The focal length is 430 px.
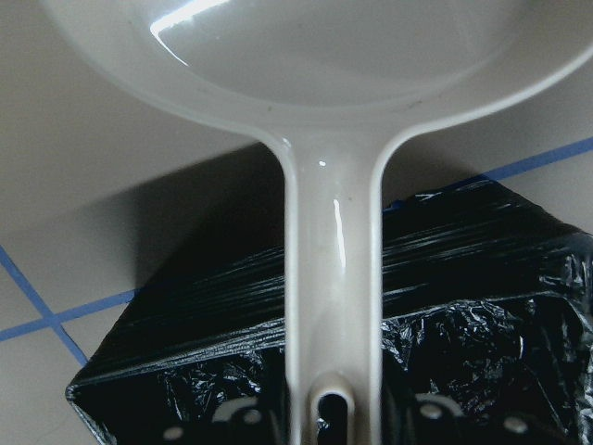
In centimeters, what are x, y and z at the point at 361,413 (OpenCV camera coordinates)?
(2.0, 5.8, 13.2)

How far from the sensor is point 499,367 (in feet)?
0.857

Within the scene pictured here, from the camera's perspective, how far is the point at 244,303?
0.273 meters

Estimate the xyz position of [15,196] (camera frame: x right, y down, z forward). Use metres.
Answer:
(-0.204, -0.020, 0.309)

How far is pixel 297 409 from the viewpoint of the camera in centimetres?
13.0

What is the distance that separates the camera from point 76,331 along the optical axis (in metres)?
0.366

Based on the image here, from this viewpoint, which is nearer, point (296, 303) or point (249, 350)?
point (296, 303)

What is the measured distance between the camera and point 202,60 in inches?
7.76

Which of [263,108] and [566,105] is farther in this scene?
[566,105]

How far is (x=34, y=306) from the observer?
353mm

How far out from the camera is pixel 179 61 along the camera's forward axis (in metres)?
0.198

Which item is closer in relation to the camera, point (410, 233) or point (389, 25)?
point (389, 25)

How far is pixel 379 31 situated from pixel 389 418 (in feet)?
0.503

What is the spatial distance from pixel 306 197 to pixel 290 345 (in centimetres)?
4.7

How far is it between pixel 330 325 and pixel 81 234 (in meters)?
0.258

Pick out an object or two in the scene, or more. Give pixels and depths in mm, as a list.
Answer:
- dustpan (324, 56): 191 mm

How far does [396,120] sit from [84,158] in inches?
9.00

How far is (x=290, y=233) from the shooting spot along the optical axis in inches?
5.54
